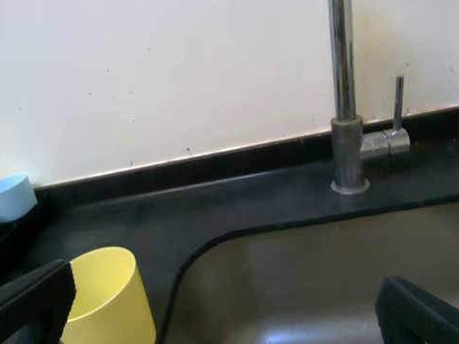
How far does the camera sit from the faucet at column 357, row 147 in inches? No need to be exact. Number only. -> 15
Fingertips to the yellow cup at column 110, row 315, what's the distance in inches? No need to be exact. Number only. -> 6
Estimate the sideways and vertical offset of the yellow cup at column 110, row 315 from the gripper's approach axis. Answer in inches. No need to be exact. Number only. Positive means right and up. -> -3, -4
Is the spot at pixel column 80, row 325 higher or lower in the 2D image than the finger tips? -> lower
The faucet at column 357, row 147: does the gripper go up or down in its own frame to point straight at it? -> down
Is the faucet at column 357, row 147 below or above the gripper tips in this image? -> above
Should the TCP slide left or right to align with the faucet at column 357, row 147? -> right
